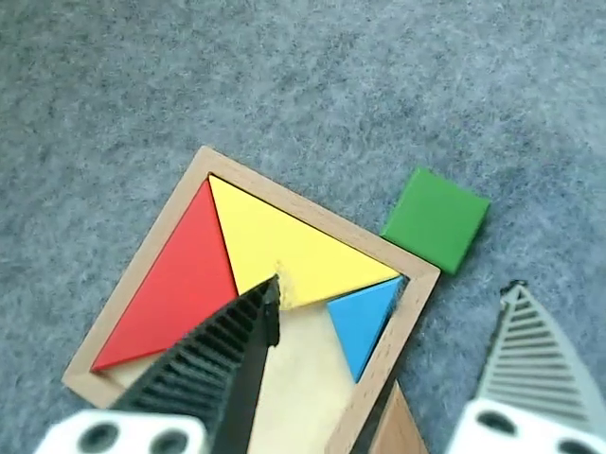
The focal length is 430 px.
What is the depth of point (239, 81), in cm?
21.5
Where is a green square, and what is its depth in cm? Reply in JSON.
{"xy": [436, 220], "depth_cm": 18.4}
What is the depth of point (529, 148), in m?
0.20
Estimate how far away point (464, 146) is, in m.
0.20
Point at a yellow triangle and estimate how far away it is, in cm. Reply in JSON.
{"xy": [285, 250], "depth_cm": 18.8}
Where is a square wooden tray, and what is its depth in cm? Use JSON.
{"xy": [322, 211], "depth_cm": 19.2}
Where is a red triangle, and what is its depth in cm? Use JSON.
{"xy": [175, 294], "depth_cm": 18.8}
